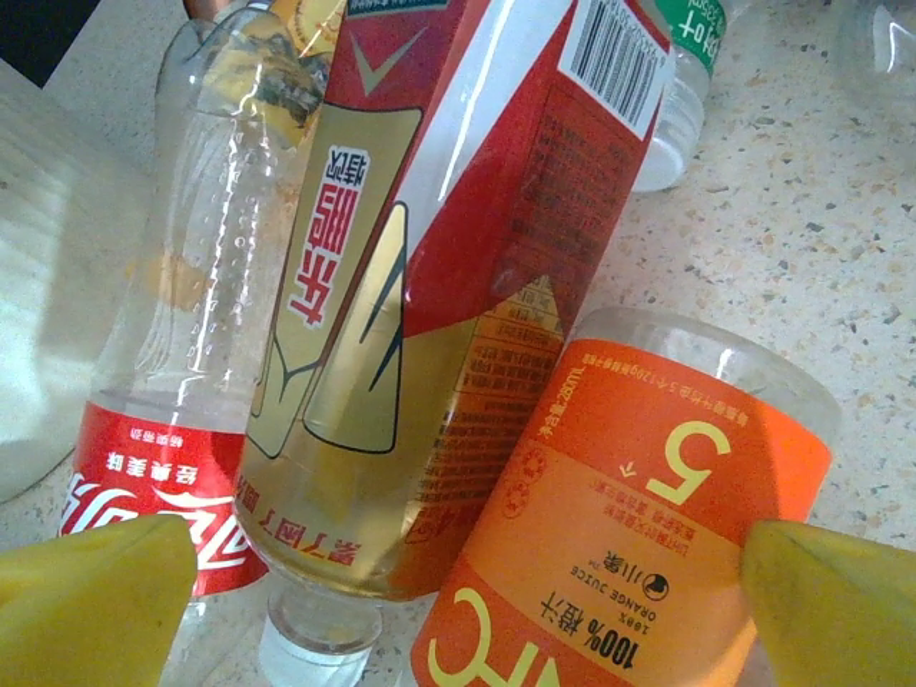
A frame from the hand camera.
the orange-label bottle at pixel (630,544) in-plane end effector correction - 27 millimeters right and 2 millimeters up
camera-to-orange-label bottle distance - 91 millimeters
